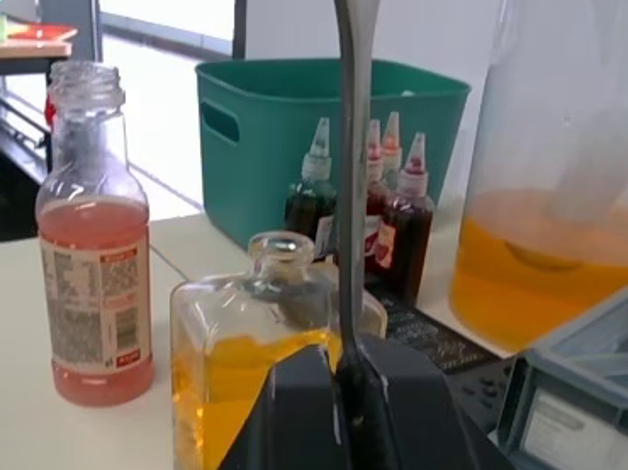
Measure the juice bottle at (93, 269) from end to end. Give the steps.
Actual size: about 19.2 cm
Edge pixels: (87, 61), (98, 403)
Size in the image = sqrt((98 - 87)^2 + (403 - 61)^2) = 342 px
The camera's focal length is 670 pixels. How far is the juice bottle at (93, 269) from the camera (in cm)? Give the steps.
Depth = focal length * actual size / size in the image = 670 * 19.2 / 342 = 37.6 cm
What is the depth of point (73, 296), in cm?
36.6
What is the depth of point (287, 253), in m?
0.30
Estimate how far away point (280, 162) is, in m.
0.56
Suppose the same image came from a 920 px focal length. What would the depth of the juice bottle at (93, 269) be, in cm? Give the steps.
Depth = focal length * actual size / size in the image = 920 * 19.2 / 342 = 51.6 cm
